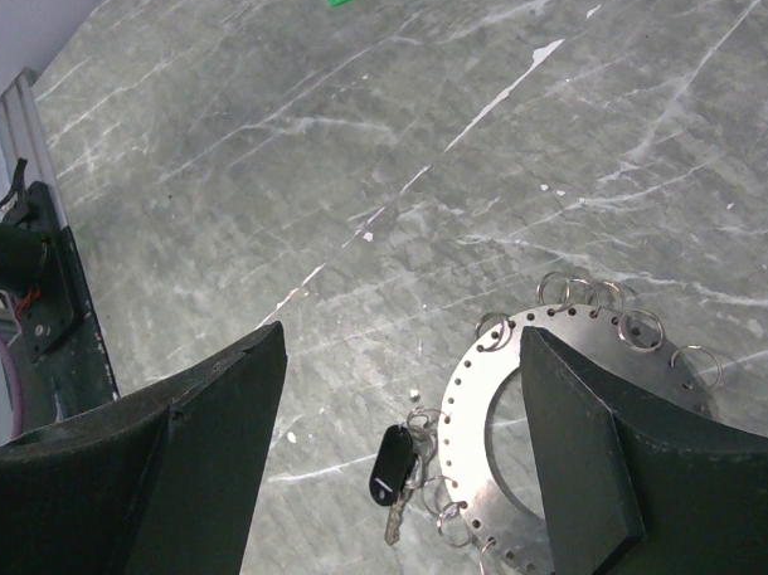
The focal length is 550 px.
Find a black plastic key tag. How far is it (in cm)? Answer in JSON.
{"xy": [397, 456], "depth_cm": 31.5}
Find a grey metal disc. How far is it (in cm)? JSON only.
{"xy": [501, 521], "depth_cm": 28.4}
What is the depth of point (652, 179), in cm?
29.4
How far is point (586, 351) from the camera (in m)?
0.286
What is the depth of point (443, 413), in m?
0.309
